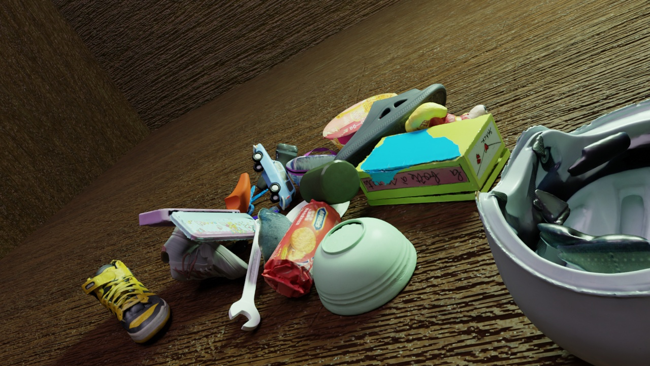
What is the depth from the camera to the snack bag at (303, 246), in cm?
73.1
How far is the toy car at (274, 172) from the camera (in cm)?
100.0
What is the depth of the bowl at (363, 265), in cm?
64.0
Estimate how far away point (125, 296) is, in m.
0.841
